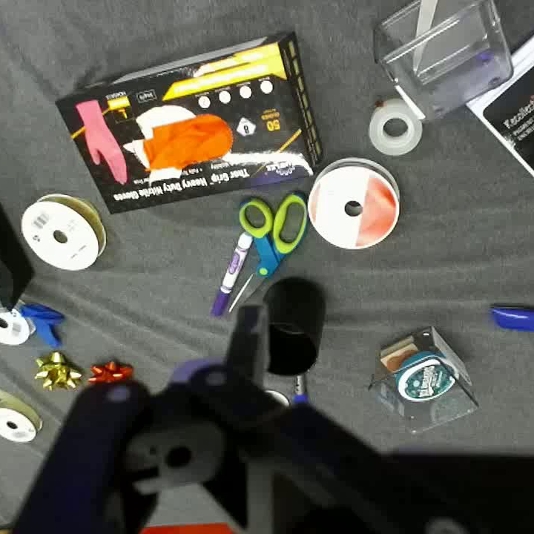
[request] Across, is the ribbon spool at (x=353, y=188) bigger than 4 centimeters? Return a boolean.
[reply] true
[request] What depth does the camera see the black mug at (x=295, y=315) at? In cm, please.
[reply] 62.7 centimeters
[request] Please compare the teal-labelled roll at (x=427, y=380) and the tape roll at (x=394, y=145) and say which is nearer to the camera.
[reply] the tape roll
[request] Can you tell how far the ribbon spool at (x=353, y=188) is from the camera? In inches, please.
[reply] 23.3 inches
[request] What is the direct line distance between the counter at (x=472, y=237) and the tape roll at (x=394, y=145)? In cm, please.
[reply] 14.7 centimeters
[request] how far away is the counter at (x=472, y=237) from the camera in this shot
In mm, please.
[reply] 630 millimeters
